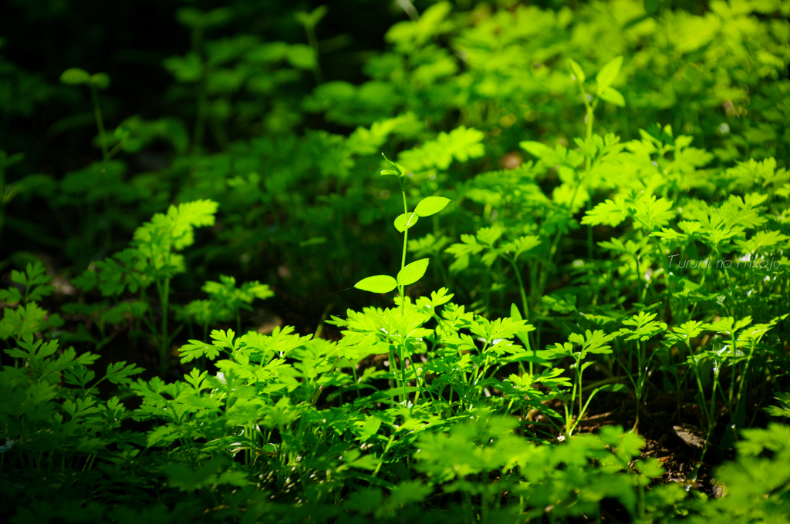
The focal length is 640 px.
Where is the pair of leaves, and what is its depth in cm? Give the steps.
Pixel: (393, 283)
Endpoints: (356, 288), (427, 267)
Size in the image = sqrt((427 - 356)**2 + (288 - 267)**2) = 74 px
Real size ~ 6.0 cm
Depth = focal length * real size / size in the image = 640 * 6.0 / 74 = 51.9 cm
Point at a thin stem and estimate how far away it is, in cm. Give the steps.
Pixel: (99, 122)
Endpoints: (92, 84), (106, 159)
Size in the image = sqrt((106 - 92)**2 + (159 - 84)**2) = 76 px
Real size ~ 10.1 cm
Depth = focal length * real size / size in the image = 640 * 10.1 / 76 = 85.1 cm
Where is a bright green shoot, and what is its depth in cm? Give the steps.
Pixel: (406, 269)
Endpoints: (401, 399), (403, 169)
Size in the image = sqrt((403 - 401)**2 + (399 - 169)**2) = 230 px
Real size ~ 18.7 cm
Depth = focal length * real size / size in the image = 640 * 18.7 / 230 = 52.0 cm
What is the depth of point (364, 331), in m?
0.53
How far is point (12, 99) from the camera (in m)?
0.98
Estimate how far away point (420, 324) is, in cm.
52.6
